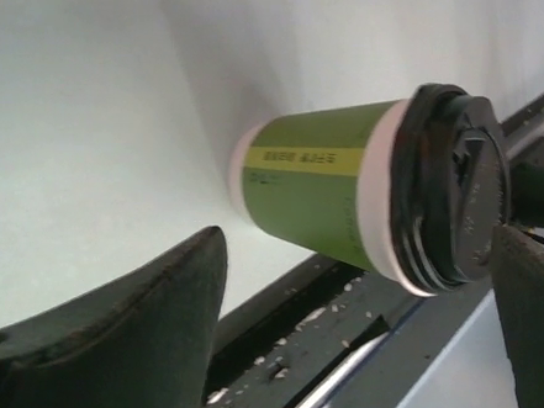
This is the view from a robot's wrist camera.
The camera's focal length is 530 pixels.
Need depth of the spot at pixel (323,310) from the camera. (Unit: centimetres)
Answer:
About 34.2 centimetres.
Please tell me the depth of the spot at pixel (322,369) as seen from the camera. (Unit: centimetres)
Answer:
34.7 centimetres, roughly.
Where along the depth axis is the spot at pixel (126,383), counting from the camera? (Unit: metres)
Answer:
Roughly 0.092 metres from the viewpoint.
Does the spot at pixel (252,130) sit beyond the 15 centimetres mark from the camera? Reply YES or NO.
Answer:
YES
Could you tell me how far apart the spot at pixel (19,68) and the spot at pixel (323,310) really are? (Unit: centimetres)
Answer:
My estimate is 21.6 centimetres.
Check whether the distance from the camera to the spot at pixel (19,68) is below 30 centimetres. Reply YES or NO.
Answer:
YES
